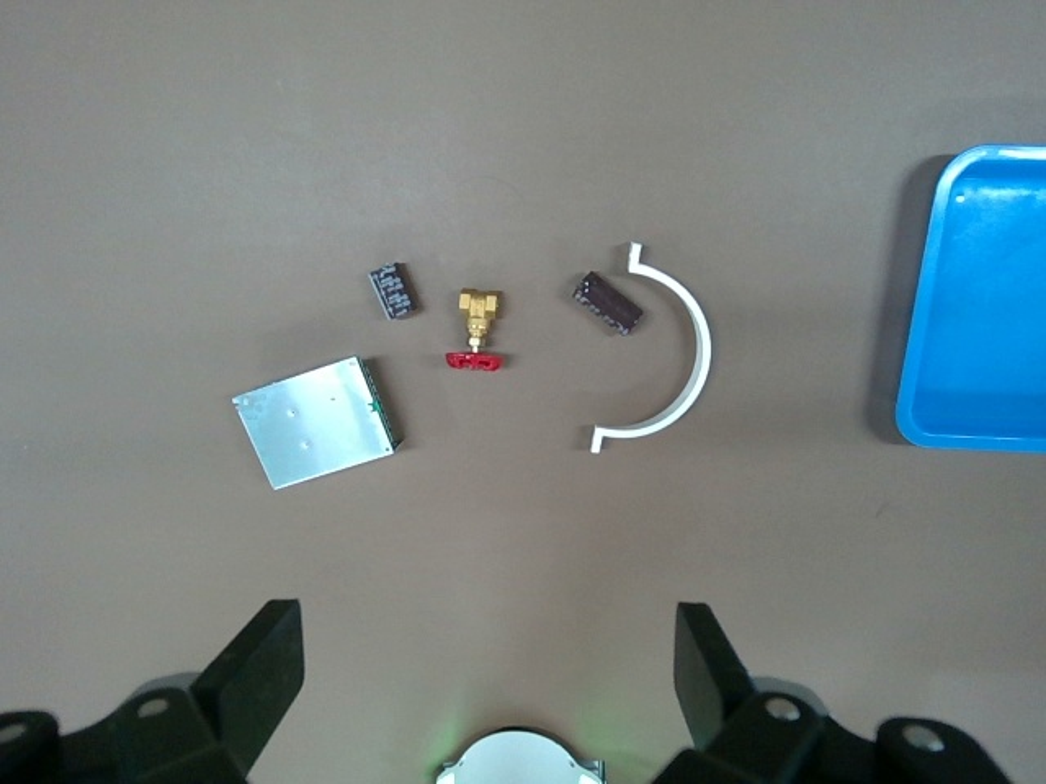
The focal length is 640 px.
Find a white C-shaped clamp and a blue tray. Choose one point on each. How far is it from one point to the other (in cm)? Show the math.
White C-shaped clamp: at (703, 338), depth ≈ 57.5 cm
Blue tray: at (974, 360), depth ≈ 59.0 cm
Offset across the image ≈ 26.1 cm
Depth offset = 59.0 - 57.5 = 1.5 cm
Distance = √(offset across the image² + depth offset²) = √(26.1² + 1.5²) = 26.1 cm
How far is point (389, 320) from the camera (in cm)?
60.8
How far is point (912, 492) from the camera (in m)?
0.63
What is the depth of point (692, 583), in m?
0.66
